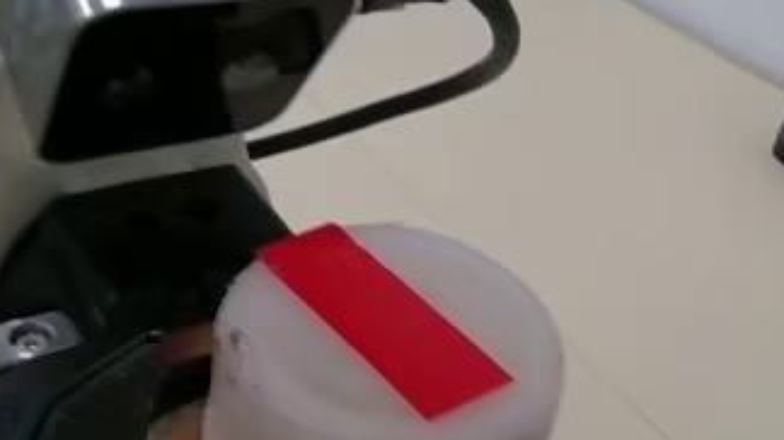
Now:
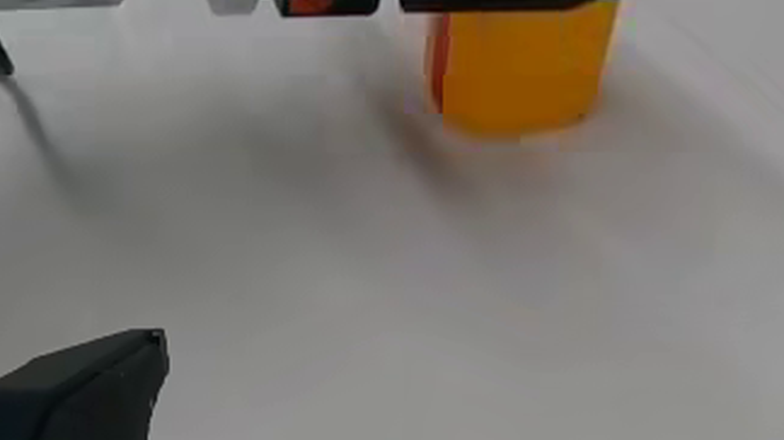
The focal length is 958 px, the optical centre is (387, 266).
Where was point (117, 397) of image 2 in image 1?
on the gripper
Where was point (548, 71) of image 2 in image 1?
hidden
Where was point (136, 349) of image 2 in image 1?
on the gripper
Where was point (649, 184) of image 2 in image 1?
hidden
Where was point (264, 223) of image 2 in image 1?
hidden
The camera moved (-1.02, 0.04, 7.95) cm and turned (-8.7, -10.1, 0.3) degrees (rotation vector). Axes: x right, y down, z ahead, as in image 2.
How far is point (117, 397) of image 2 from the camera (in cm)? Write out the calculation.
Same point in image 1: it moves with the camera, so can't triangulate
Depth ≈ 8.9 cm
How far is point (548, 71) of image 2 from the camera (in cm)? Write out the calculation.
Same point in image 1: hidden, so can't triangulate
Depth ≈ 30.6 cm
